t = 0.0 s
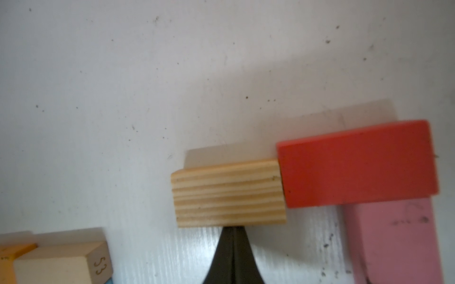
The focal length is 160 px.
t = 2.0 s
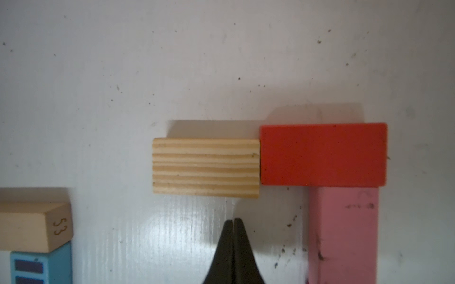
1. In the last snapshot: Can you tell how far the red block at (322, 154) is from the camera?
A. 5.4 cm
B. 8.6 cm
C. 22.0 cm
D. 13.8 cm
B
